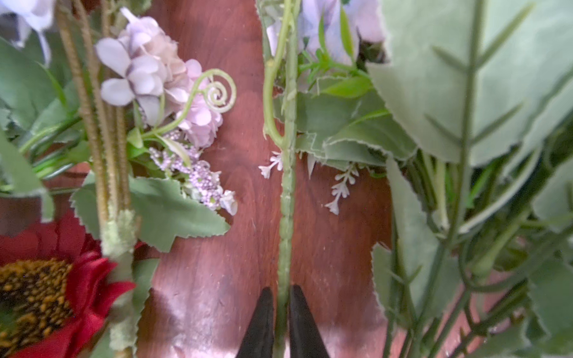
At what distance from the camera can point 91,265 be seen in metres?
0.07

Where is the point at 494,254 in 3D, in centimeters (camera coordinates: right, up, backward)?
(6.9, -2.3, -7.4)

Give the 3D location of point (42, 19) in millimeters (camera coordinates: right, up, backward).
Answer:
(-72, 44, -61)

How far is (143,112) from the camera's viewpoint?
0.08 meters

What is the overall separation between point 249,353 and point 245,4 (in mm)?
146

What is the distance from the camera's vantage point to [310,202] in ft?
0.37

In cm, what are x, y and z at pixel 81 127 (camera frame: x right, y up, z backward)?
(-7.9, 1.9, -8.2)

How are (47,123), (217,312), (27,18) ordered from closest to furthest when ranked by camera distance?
(27,18), (47,123), (217,312)

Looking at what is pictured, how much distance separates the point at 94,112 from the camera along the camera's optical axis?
7.6 cm

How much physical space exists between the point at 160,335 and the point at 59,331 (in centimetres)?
5.5

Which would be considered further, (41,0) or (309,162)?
(309,162)

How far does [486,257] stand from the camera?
0.07m

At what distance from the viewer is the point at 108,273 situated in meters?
0.07

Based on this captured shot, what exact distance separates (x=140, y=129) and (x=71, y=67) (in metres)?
0.03

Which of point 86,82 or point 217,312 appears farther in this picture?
point 217,312

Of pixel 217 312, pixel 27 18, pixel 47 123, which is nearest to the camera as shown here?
pixel 27 18

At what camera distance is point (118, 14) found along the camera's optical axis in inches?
3.20

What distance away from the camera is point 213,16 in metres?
0.12

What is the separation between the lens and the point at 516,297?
0.248 feet
